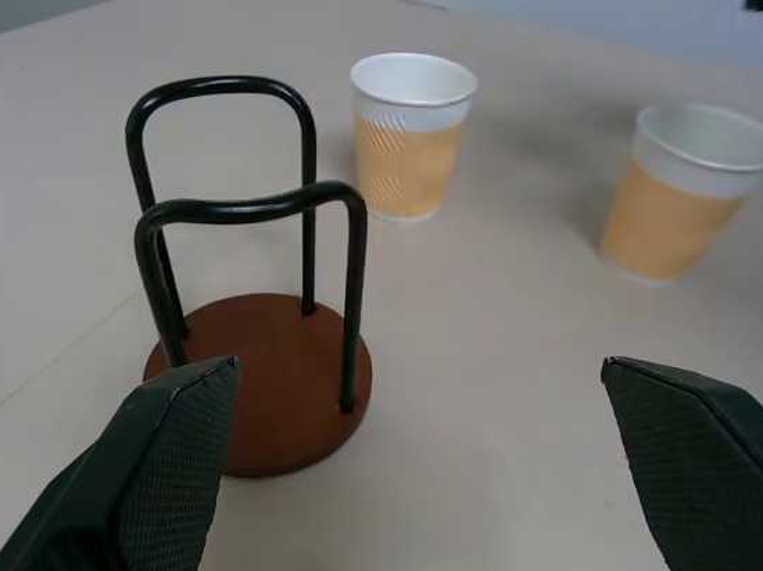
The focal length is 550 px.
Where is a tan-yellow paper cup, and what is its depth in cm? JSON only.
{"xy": [708, 176], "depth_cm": 27.0}
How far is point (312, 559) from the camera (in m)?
0.20
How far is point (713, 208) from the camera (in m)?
0.28
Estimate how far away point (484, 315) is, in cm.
30.2
